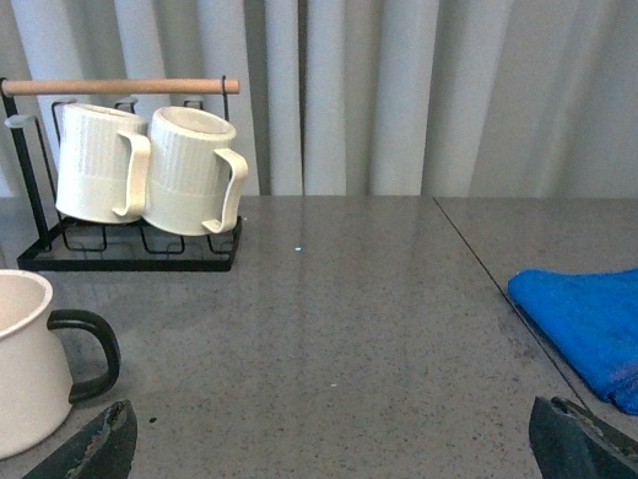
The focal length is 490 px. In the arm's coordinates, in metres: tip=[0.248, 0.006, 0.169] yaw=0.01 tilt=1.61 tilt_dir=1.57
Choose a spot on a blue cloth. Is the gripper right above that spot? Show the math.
Blue cloth: pixel (604, 324)
Going straight down, the gripper lands: below the picture
Error right in the picture ≈ 0.240 m
Error up in the picture ≈ 0.246 m
Picture right, in the arm's axes = (cos(yaw), sin(yaw)) = (cos(0.01), sin(0.01)) = (1.000, 0.010)
Picture up, in the arm's axes = (-sin(yaw), cos(yaw)) = (-0.010, 1.000)
Move = error right * picture right + error up * picture up = 0.240 * (1.000, 0.010) + 0.246 * (-0.010, 1.000) = (0.238, 0.248) m
Goal = tip + move = (0.248, 0.006) + (0.238, 0.248) = (0.486, 0.254) m
Length of the move = sqrt(0.238^2 + 0.248^2) = 0.344 m
Lined up (within 0.02 m)? 0.344 >= 0.02, so no
